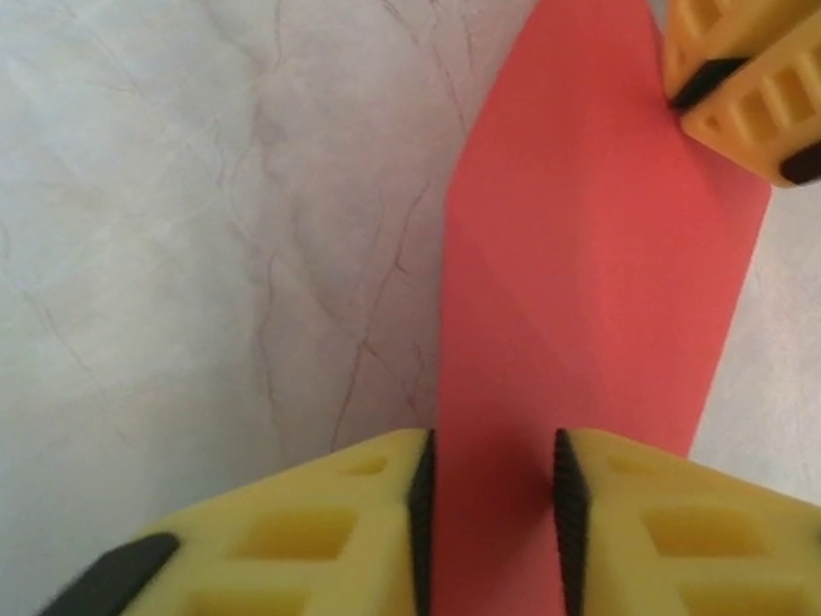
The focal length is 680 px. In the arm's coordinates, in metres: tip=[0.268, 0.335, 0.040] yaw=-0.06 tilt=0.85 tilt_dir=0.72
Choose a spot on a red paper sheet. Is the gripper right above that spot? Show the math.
Red paper sheet: at (602, 234)
Spot straight below the gripper: (392, 429)
Offset right in the picture ≈ 0.049 m
Offset up in the picture ≈ 0.035 m
Picture right, in the arm's axes = (cos(yaw), sin(yaw)) = (cos(-0.06), sin(-0.06)) = (0.998, -0.060)
Picture up, in the arm's axes = (-sin(yaw), cos(yaw)) = (0.060, 0.998)
Move = offset right × picture right + offset up × picture up = 0.049 × (0.998, -0.060) + 0.035 × (0.060, 0.998) = (0.051, 0.032) m
Goal = tip + move = (0.268, 0.335) + (0.051, 0.032) = (0.319, 0.367) m
Distance to move = √(0.051² + 0.032²) = 0.060 m
Lined up (within 0.02 m)? 0.060 ≥ 0.02, so no
